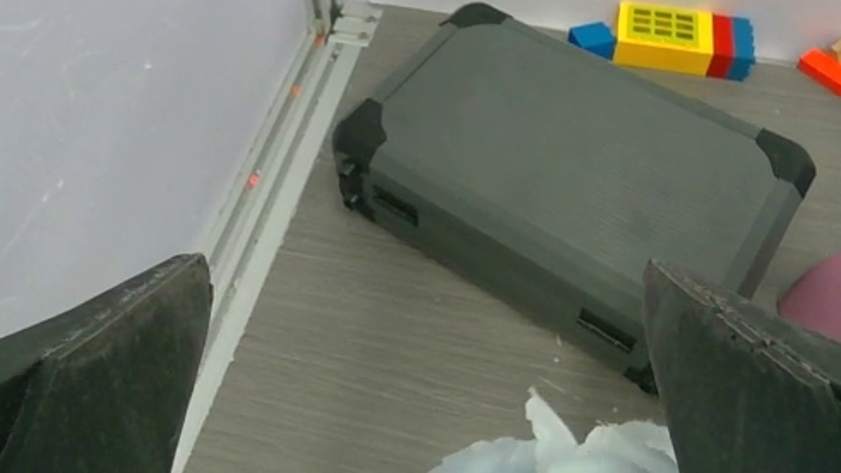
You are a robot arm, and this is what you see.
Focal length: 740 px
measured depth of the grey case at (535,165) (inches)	22.1
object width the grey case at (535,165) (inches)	8.4
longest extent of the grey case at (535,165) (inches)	12.6
